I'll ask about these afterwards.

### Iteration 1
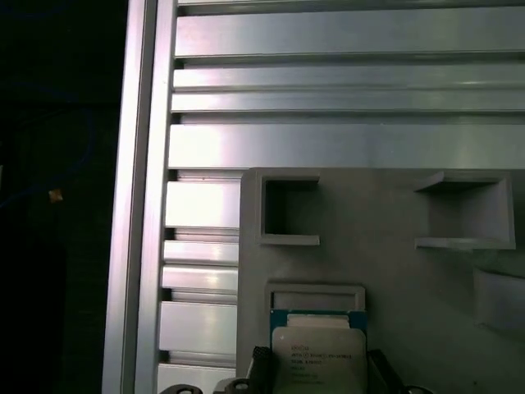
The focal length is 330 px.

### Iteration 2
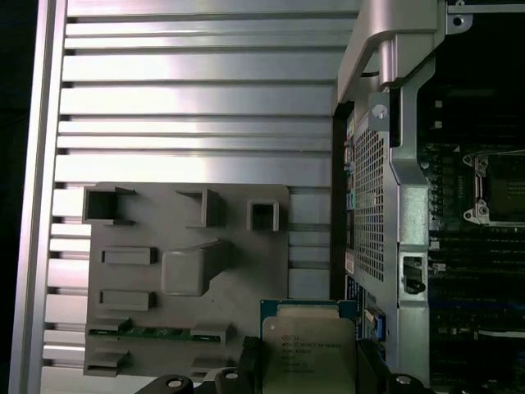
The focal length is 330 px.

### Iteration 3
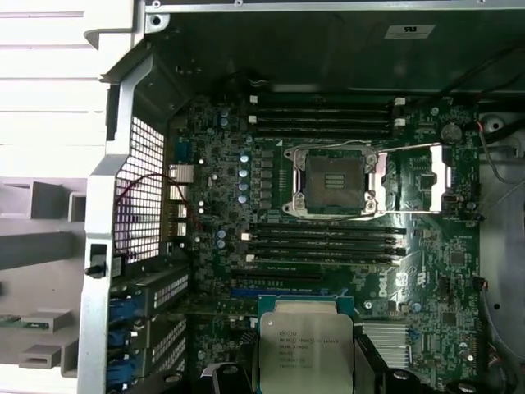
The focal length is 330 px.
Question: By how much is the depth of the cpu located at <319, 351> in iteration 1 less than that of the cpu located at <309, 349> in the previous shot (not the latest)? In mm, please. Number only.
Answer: 24

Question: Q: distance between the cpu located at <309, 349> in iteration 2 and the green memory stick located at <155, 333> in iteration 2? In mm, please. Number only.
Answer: 231

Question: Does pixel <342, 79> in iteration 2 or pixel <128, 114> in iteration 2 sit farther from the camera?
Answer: pixel <128, 114> in iteration 2

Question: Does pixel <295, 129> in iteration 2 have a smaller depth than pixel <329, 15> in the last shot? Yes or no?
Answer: No

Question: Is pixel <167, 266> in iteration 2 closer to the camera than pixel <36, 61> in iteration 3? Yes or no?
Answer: Yes

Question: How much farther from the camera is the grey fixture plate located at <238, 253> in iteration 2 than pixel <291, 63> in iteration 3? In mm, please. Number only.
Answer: 72

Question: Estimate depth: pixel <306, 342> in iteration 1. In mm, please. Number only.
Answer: 126

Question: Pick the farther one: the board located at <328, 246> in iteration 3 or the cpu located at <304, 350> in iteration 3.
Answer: board

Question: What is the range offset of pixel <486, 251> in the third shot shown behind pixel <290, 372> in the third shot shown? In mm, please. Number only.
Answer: 187

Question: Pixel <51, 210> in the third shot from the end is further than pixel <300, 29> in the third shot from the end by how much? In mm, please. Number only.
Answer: 817

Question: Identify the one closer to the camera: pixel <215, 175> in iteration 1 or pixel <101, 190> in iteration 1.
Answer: pixel <215, 175> in iteration 1

